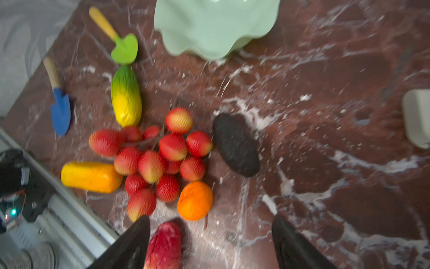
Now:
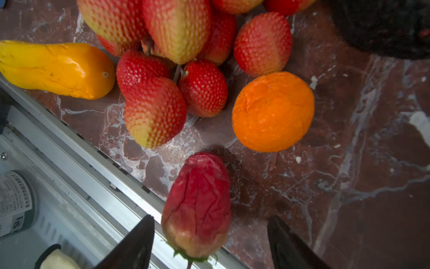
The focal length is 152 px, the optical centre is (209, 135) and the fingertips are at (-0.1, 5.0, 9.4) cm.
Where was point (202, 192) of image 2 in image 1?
[162, 246]
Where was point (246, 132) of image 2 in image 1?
[181, 212]
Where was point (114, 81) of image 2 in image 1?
[122, 182]
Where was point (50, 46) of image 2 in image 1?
[94, 169]
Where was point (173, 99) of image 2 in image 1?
[148, 199]
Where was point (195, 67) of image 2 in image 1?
[161, 180]
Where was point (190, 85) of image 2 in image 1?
[158, 189]
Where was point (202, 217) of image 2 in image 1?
[160, 259]
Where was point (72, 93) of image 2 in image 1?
[99, 190]
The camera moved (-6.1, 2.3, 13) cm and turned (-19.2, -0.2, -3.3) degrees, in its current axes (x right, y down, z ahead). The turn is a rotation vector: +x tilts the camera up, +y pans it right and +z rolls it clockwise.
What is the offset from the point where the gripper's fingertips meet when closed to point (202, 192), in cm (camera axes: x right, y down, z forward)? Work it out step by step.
Match in image 1: (162, 246)
Lens distortion: small
With the camera's turn undone = (162, 246) rotated by (19.2, 0.2, 3.3) degrees = (166, 179)
Disparity in x = 166 - 202 = -36 px
Pixels from centre = 166 - 209 = -43 px
Depth = (focal length * move right - pixels from centre * move ahead) / disparity = (152 * (-6.1) - (-43) * 13) / (-36) = (-927.2 - (-559)) / (-36) = -368.2 / (-36) = 10.2 cm
Right of the camera ≈ -0.5 cm
Down from the camera ≈ 3.6 cm
From the fingertips = (right, down, depth) - fingertips = (-0.5, 3.6, 10.2) - (-0.1, 5.0, 9.4) = (-0.4, -1.4, 0.8) cm
Is that point where the fingertips would close? maybe
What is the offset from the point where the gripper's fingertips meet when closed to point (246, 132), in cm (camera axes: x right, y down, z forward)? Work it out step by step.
Match in image 1: (181, 212)
Lens distortion: small
With the camera's turn undone = (181, 212) rotated by (19.2, 0.2, 3.3) degrees = (182, 154)
Disparity in x = 182 - 246 = -64 px
Pixels from centre = 182 - 209 = -27 px
Depth = (focal length * move right - pixels from centre * move ahead) / disparity = (152 * (-6.1) - (-27) * 13) / (-64) = (-927.2 - (-351)) / (-64) = -576.2 / (-64) = 9.0 cm
Right of the camera = (x - centre x) * depth / focal length = (246 - 209) * 9.0 / 152 = 2.2 cm
Down from the camera = (y - centre y) * depth / focal length = (132 - 135) * 9.0 / 152 = -0.2 cm
From the fingertips = (right, down, depth) - fingertips = (2.2, -0.2, 9.0) - (-0.1, 5.0, 9.4) = (2.3, -5.2, -0.4) cm
Is that point where the fingertips would close? no
